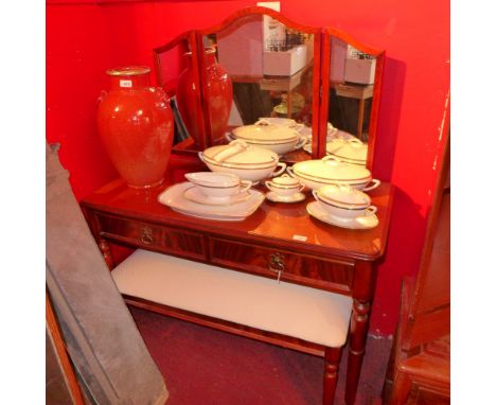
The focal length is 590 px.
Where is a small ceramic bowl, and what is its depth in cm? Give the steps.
Position in the image: (218, 183)
Opposite edges: (184, 176), (249, 188)
Apparent size = sqrt((249 - 184)^2 + (188 - 176)^2) = 66 px
Real size ≈ 21.6 cm
Depth = focal length * real size / apparent size = 590 * 21.6 / 66 = 193.1 cm
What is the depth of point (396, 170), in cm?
212.8
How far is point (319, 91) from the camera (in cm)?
201.6
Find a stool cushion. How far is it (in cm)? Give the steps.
Position in the image: (236, 296)
Opposite edges: (116, 268), (347, 323)
Apparent size = sqrt((347 - 116)^2 + (323 - 268)^2) = 237 px
Real size ≈ 82.5 cm
Depth = focal length * real size / apparent size = 590 * 82.5 / 237 = 205.4 cm
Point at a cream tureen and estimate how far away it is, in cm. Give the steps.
Position in the image: (333, 174)
Opposite edges: (287, 169), (379, 181)
Apparent size = sqrt((379 - 287)^2 + (181 - 169)^2) = 93 px
Real size ≈ 31.2 cm
Depth = focal length * real size / apparent size = 590 * 31.2 / 93 = 197.9 cm
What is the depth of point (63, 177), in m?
1.449
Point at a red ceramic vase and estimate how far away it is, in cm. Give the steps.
Position in the image: (136, 126)
Opposite edges: (126, 67), (146, 187)
Apparent size = sqrt((146 - 126)^2 + (187 - 67)^2) = 122 px
Real size ≈ 41.3 cm
Depth = focal length * real size / apparent size = 590 * 41.3 / 122 = 199.7 cm
